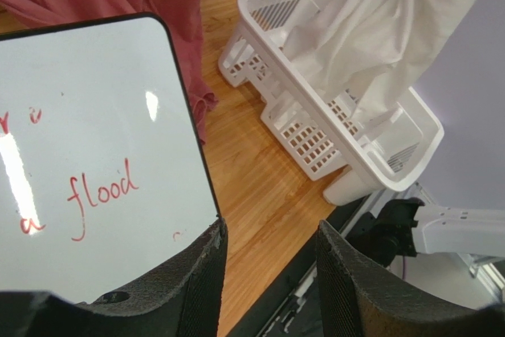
In this wrist-cam shot, is the whiteboard at <32, 141> right of the fingers? (Y/N)
N.

Checking: how far is the whiteboard at <32, 141> from my camera right now?
31.5 centimeters.

